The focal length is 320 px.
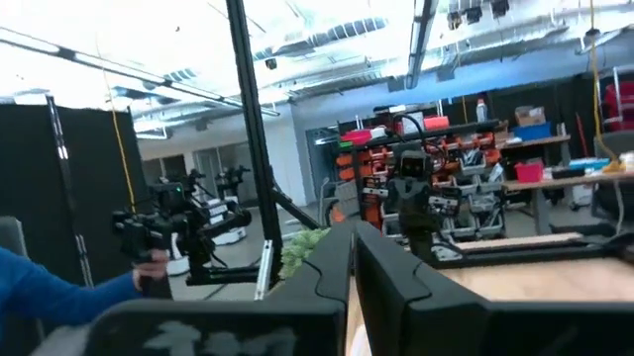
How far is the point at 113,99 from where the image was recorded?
15.165 feet

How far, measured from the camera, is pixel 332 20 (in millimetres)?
4087

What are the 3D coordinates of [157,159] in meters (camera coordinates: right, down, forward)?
(-2.508, -0.320, 5.003)

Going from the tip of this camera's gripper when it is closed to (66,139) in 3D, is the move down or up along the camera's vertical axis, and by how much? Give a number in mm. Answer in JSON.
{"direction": "up", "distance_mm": 298}

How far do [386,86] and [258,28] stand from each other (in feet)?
7.06

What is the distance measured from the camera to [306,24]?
13.398ft

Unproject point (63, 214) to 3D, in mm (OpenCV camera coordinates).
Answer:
(-1686, 227, 2114)

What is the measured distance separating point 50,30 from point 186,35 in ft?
4.59

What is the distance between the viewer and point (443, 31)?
4.32 metres

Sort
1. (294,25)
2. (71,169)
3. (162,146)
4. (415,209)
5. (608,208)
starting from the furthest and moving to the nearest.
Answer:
(162,146) → (294,25) → (608,208) → (71,169) → (415,209)

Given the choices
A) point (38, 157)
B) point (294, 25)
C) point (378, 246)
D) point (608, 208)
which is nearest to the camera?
point (378, 246)

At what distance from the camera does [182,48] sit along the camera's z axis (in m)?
4.14

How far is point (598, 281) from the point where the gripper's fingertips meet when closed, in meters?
0.68

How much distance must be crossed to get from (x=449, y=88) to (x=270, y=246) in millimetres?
4795

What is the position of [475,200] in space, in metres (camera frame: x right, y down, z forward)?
(1.304, 0.167, 2.638)

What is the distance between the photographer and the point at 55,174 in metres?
2.11

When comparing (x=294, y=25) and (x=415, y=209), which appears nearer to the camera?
(x=415, y=209)

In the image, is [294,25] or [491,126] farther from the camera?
[294,25]

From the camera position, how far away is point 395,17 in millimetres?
4135

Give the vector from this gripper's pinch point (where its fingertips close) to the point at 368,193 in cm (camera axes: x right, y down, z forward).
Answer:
(9.3, 0.8, 54.3)

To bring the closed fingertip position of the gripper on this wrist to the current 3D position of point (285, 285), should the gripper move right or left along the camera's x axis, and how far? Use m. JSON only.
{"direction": "left", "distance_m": 0.017}

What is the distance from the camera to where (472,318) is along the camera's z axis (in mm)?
38

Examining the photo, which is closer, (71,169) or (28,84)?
(71,169)

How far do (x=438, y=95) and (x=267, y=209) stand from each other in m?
4.69

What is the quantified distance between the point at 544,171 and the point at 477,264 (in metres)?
2.29

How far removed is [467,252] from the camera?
0.75m

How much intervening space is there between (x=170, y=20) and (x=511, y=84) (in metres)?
4.65
